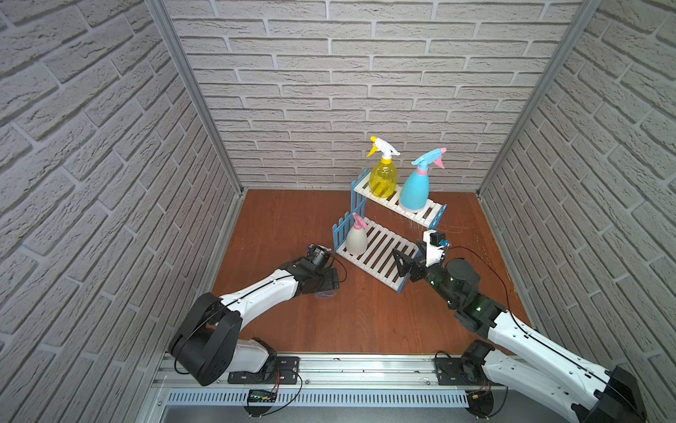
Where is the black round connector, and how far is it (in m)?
(480, 403), 0.711 m
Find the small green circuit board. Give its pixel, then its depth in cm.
(254, 396), 73.4 cm
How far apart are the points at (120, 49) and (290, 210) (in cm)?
72.6
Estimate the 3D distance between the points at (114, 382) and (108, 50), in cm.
77.2
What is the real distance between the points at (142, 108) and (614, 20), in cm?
124.0
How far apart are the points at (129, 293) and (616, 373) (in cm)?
102.7
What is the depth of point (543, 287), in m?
0.878
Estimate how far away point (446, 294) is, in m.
0.619
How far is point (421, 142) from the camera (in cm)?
107.4
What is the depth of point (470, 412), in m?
0.698
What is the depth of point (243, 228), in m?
1.091
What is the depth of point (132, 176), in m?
0.642
